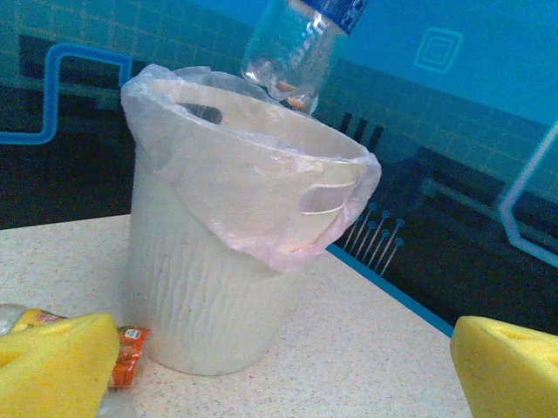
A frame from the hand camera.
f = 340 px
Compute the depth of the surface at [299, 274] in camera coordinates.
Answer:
roughly 36.4 cm
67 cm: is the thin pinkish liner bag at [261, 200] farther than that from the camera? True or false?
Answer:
false
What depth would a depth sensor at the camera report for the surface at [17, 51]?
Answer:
roughly 44.0 cm
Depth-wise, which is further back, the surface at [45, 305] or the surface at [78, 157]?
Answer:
the surface at [78, 157]
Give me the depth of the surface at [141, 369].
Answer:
roughly 38.9 cm
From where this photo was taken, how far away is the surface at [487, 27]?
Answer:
roughly 60.0 cm
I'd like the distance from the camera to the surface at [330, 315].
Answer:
roughly 58.8 cm
